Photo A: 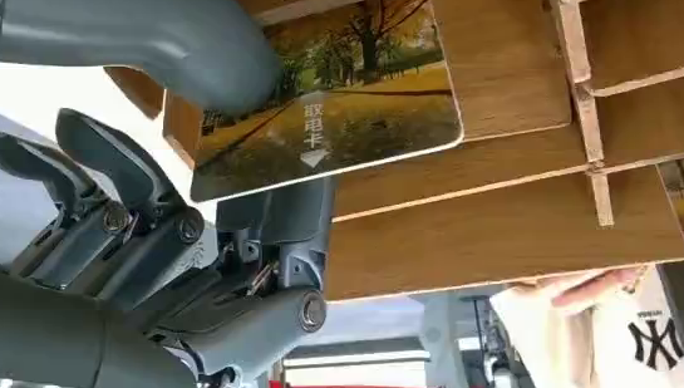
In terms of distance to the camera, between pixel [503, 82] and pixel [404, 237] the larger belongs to pixel [404, 237].
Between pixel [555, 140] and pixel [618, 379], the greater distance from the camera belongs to pixel [618, 379].
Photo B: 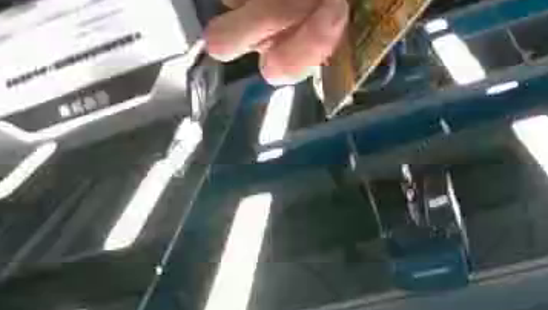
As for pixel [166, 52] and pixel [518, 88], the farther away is pixel [166, 52].
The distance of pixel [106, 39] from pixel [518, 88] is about 497.3 centimeters.
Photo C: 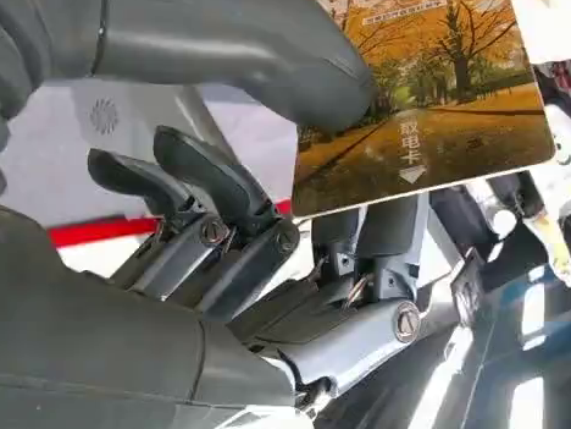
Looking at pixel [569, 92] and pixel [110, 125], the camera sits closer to pixel [110, 125].
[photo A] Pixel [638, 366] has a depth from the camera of 75.0 centimeters.
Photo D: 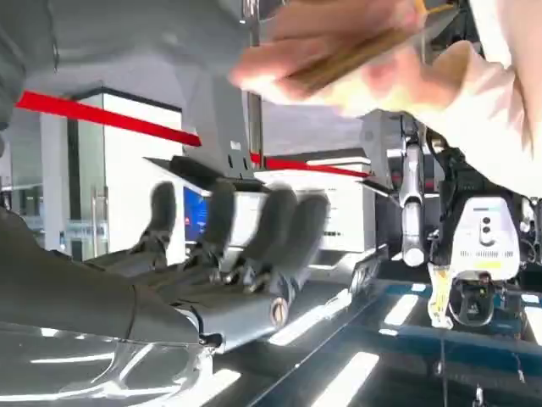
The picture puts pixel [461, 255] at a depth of 169.7 centimeters.
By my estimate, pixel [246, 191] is 133.0 centimeters from the camera.
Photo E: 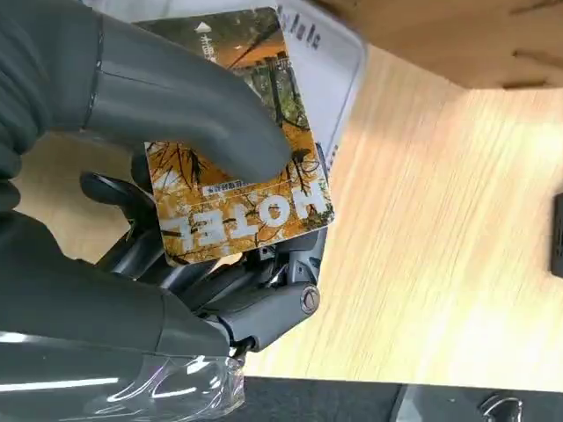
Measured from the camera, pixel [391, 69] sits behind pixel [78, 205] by 3.6 centimeters.
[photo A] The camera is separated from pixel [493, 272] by 17.1 centimeters.
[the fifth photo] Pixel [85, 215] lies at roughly 18.5 centimeters from the camera.
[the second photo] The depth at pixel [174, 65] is 784.2 centimeters.
